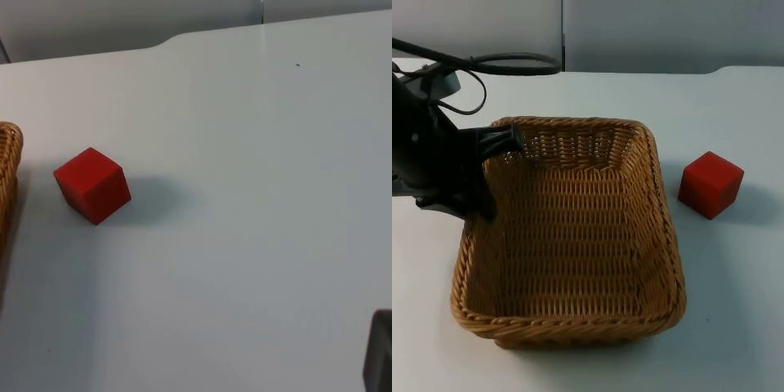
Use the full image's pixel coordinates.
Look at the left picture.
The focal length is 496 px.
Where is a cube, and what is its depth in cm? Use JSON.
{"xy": [91, 185], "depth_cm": 48.6}
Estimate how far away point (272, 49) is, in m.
0.71
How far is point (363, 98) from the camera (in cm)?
61.8
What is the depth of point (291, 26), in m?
0.74
